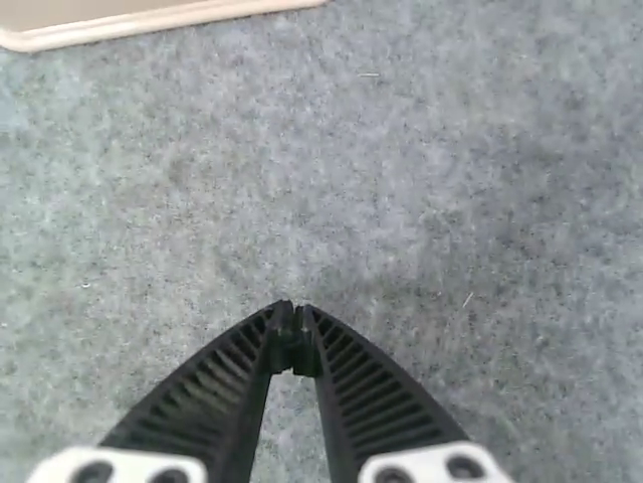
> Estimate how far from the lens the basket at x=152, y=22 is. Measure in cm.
Approx. 17.2 cm.
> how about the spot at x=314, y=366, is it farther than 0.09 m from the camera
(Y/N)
Y.
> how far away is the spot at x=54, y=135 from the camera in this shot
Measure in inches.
Approx. 6.5 in.
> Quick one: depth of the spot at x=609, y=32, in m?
Approx. 0.172 m.
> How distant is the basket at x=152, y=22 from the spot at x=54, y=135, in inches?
Approx. 2.2 in.
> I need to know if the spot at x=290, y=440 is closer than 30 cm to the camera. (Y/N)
Y.
